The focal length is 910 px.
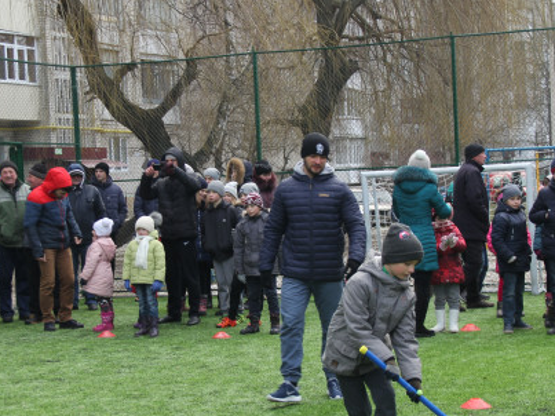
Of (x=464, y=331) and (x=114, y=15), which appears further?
(x=114, y=15)

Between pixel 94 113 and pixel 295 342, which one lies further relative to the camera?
pixel 94 113

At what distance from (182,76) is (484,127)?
5.15 m

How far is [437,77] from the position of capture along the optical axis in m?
15.0

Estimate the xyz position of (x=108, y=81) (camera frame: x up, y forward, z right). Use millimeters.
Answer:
(2070, 15074, -2785)

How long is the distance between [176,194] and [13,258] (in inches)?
99.9

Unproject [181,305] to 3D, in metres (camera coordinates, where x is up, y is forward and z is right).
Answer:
(-1.21, 11.33, -1.20)

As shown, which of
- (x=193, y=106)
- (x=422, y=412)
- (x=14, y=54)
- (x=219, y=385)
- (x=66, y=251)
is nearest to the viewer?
(x=422, y=412)

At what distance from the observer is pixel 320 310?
23.2 feet

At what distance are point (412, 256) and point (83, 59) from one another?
39.6 ft

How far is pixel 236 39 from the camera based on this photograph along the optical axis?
16101 millimetres

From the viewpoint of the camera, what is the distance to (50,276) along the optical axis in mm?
11152

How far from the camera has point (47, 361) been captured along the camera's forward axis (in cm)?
907

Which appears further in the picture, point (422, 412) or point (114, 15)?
point (114, 15)

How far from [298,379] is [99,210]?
6.10 metres

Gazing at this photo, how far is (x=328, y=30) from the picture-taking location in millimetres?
17028

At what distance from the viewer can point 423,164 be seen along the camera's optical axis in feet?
31.4

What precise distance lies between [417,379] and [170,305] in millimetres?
6826

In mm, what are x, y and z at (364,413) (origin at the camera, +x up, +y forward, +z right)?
(-1137, 5014, 479)

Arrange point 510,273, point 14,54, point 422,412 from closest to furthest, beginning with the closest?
point 422,412, point 510,273, point 14,54

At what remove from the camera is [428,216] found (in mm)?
9435

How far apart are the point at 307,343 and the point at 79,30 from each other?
8.69m

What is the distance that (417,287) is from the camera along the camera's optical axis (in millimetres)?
9541
